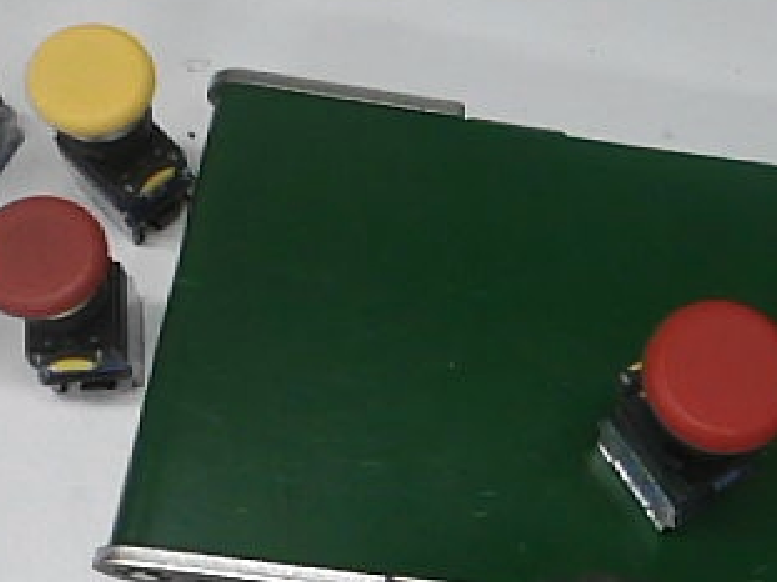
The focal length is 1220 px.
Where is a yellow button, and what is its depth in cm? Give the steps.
Pixel: (93, 73)
Endpoints: (28, 82), (153, 82)
Size in the image = 153 - 28 = 125 px
Physical size ≈ 3.6 cm
Depth = focal length × physical size / size in the image = 1220 × 3.6 / 125 = 35.1 cm
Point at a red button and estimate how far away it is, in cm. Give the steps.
Pixel: (720, 360)
Endpoints: (720, 300), (720, 453)
Size in the image = 453 - 300 = 153 px
Physical size ≈ 3.9 cm
Depth = focal length × physical size / size in the image = 1220 × 3.9 / 153 = 31.1 cm
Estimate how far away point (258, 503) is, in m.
0.342
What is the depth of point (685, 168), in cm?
39.3
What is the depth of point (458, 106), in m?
0.390
